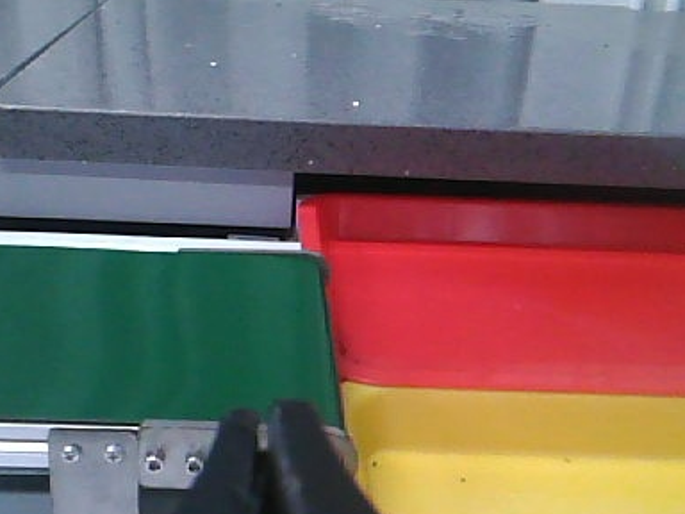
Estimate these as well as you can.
Can you tell how far the surface at (54, 181) is from the camera? Answer in metres. -> 0.621 metres.
Can you tell how far the surface at (377, 9) is from the camera? Answer in metres. -> 1.075 metres.
Can you tell how far the surface at (245, 166) is from the camera? Answer in metres. -> 0.613 metres.
Can you tell how far the surface at (591, 293) is from the camera? Answer in metres. -> 0.603 metres.
Can you tell how far the surface at (150, 304) is from the camera? Answer in metres. -> 0.402 metres.
Can you tell how far the surface at (625, 364) is from the camera? Answer in metres. -> 0.521 metres.
